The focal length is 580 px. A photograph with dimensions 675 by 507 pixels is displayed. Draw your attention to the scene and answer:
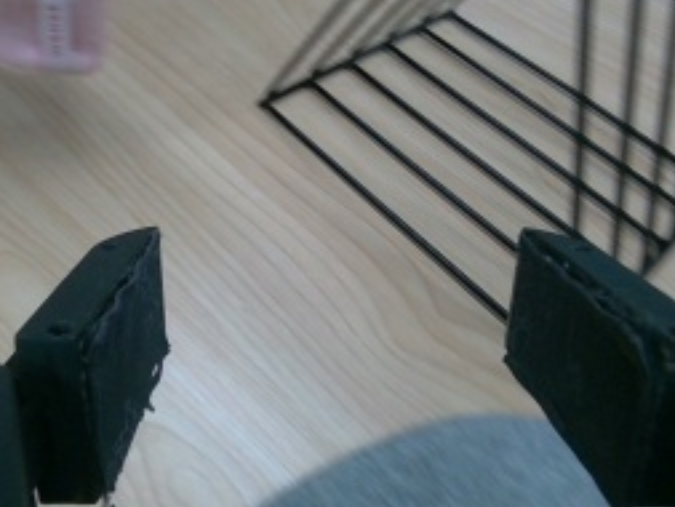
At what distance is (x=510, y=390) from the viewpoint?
23.4 centimetres

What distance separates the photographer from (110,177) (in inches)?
10.18

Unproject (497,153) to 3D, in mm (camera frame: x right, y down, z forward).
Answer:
(83, -53, 310)

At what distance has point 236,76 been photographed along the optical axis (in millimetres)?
312

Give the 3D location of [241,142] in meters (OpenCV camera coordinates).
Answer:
(-0.048, -0.055, 0.284)

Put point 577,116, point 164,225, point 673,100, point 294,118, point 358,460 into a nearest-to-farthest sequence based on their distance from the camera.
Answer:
point 358,460
point 164,225
point 294,118
point 577,116
point 673,100

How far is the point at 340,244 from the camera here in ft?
0.850

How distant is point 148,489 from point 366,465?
7.3cm

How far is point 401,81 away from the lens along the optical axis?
0.331 meters

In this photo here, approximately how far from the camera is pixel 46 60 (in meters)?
0.228

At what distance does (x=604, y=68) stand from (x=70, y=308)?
37.9 cm

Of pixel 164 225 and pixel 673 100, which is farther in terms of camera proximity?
pixel 673 100

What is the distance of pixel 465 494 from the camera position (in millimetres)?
202

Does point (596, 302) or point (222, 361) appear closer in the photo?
point (596, 302)

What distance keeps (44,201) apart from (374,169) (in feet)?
0.510

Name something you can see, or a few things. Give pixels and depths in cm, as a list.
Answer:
- small white label (52, 22): 21.9 cm

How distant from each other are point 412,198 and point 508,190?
0.051m

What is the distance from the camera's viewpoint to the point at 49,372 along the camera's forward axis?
2.57 inches
